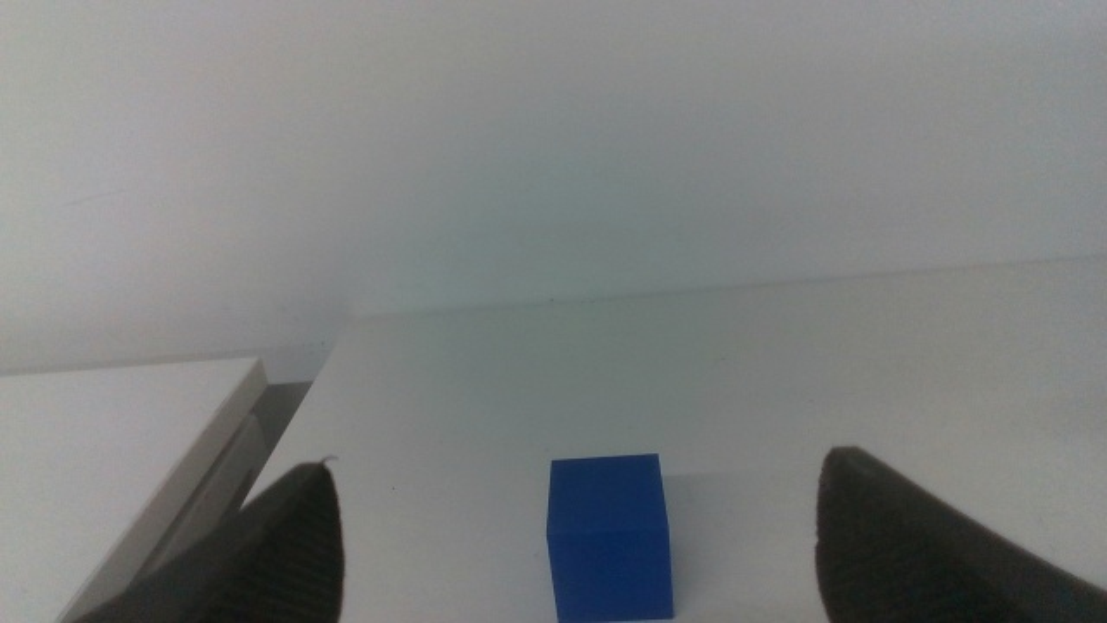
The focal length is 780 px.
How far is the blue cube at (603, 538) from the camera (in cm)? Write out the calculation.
Actual size ≈ 4.8 cm
Edge pixels: (547, 542), (668, 535)
Apparent size = √((668 - 547)² + (542 - 535)²) = 121 px
Depth = focal length × actual size / apparent size = 780 × 4.8 / 121 = 30.9 cm
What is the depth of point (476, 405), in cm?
50.9
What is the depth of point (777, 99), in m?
0.560
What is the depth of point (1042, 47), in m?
0.540
